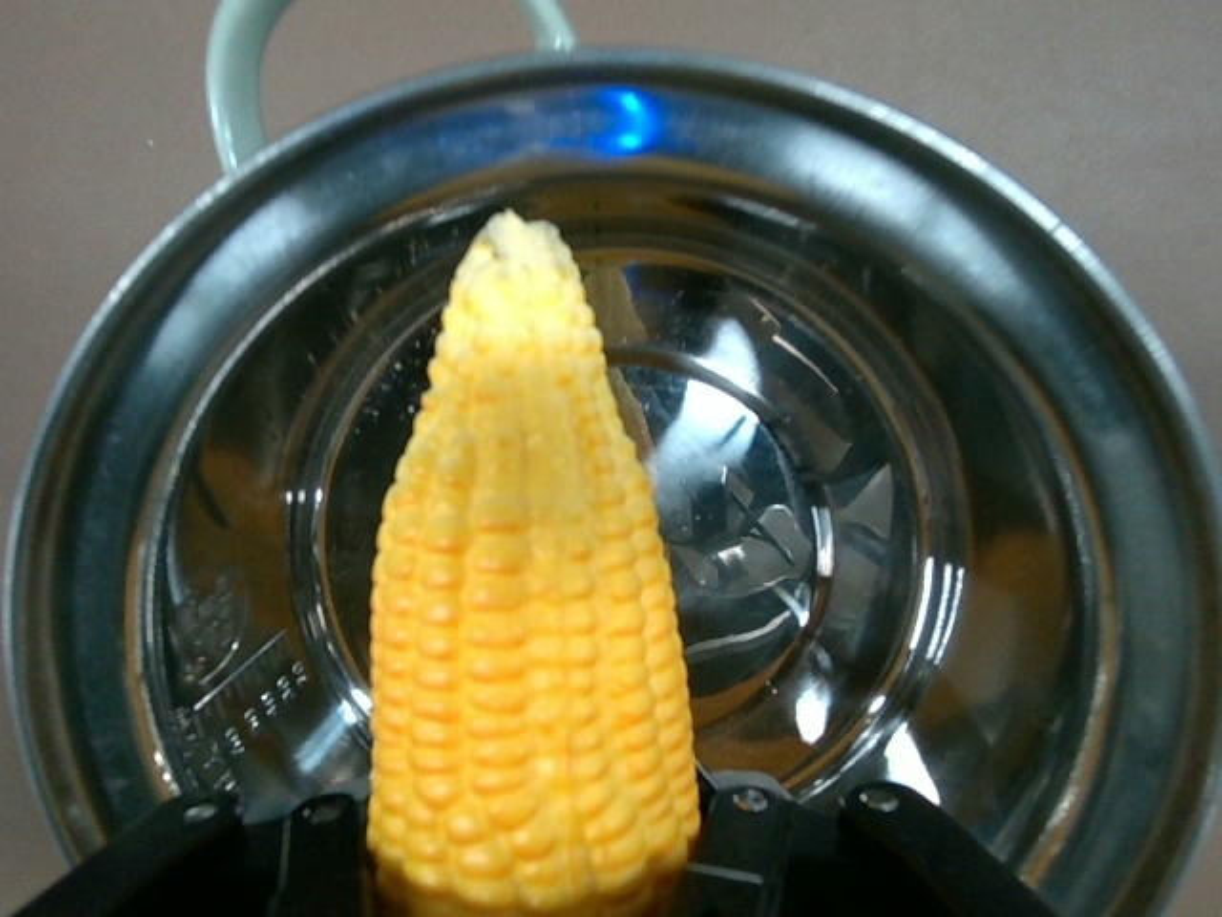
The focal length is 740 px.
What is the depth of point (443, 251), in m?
0.15
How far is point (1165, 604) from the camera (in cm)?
14.1
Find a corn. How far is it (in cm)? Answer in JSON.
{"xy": [537, 765], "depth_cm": 10.0}
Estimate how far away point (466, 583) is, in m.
0.10
